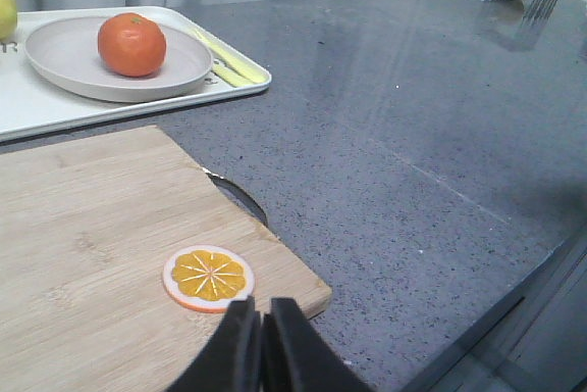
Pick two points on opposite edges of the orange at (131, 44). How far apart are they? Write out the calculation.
Real size ≈ 6.9 cm
Endpoints: (98, 44), (165, 44)
Size in the image = 165 - 98 = 67 px
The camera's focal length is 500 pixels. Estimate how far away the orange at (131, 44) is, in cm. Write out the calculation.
Depth = focal length · real size / size in the image = 500 · 6.9 / 67 = 51.5 cm
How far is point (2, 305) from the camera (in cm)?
28.1
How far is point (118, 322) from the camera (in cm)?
28.5
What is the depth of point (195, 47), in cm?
61.2
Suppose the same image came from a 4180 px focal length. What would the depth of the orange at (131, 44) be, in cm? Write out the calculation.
Depth = focal length · real size / size in the image = 4180 · 6.9 / 67 = 430.5 cm
